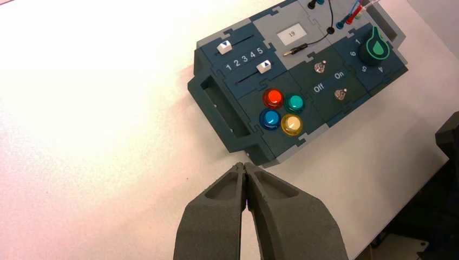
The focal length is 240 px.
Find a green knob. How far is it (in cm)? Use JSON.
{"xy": [375, 50], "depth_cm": 37.9}
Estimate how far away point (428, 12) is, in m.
0.55
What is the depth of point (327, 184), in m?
0.42
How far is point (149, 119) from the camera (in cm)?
40.4
